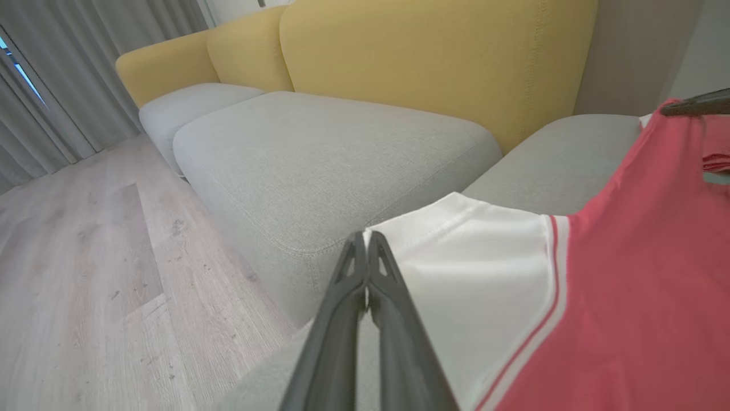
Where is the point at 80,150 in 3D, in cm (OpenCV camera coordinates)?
(-254.1, -59.5, 237.3)

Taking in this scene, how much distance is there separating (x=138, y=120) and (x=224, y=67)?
1.39m

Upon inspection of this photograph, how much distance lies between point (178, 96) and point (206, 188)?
4.358 feet

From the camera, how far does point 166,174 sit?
167.8 cm

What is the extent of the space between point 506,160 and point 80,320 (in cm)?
129.3

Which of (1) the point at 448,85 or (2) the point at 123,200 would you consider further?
(2) the point at 123,200

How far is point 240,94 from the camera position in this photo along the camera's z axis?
4.507 feet

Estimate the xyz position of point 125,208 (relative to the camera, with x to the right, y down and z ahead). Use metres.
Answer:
(-1.251, -0.047, 1.422)

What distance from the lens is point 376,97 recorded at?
926 mm

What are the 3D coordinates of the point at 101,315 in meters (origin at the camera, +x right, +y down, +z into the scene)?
(-0.838, 0.315, 0.849)

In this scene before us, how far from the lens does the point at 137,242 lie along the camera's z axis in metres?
1.14

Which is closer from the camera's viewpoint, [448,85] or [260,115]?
[448,85]

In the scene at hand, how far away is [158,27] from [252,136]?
8.886 feet

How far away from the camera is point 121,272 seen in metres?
1.01

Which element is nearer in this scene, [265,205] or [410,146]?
[265,205]

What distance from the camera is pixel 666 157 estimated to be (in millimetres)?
253

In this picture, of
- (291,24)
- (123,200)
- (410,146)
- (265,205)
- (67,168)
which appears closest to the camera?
(265,205)

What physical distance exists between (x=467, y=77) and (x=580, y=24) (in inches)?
10.12

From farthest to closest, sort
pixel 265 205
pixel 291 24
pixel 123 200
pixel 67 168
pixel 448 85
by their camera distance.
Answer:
pixel 67 168
pixel 123 200
pixel 291 24
pixel 448 85
pixel 265 205

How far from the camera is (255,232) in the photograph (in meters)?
0.50

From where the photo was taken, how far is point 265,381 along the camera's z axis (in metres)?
0.26

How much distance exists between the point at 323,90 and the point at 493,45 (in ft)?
2.44

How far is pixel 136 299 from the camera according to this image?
0.88 meters
